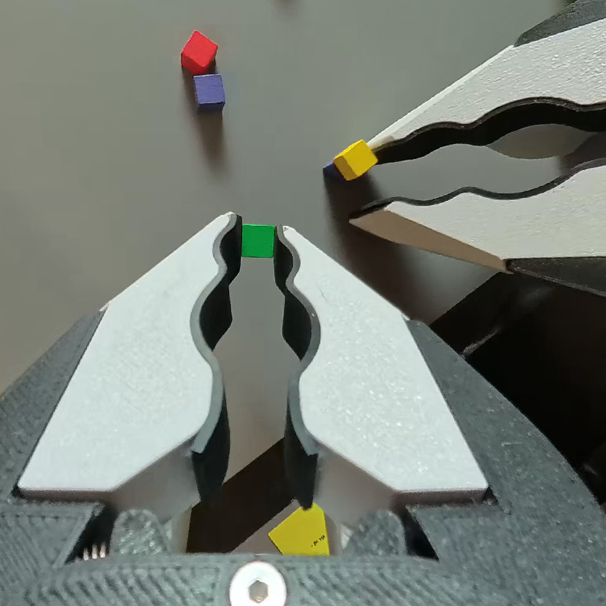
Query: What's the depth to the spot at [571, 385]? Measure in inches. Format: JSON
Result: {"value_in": 9.2}
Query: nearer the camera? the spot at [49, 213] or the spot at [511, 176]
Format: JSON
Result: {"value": "spot at [49, 213]"}
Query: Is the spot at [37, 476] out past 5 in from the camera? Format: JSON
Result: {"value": false}
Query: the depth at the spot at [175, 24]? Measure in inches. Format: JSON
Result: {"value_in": 6.5}
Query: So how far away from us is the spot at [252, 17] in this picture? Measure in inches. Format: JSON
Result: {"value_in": 6.8}
